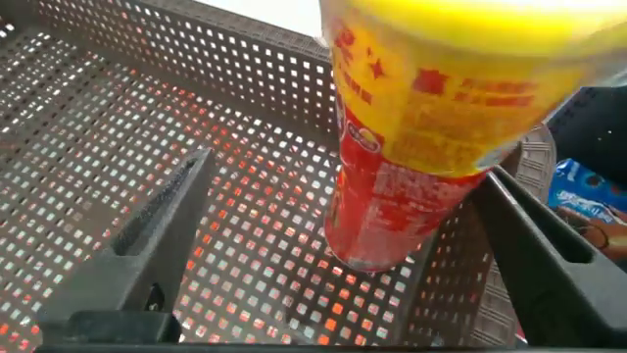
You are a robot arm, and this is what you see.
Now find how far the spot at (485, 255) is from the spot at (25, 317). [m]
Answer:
~0.321m.
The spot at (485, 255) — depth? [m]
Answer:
~0.169m.
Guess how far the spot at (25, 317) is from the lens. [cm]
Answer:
~23.7cm.
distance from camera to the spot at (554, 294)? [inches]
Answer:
~3.1in.
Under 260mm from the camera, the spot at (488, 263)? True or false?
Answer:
True.
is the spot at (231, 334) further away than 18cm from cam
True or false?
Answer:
True.
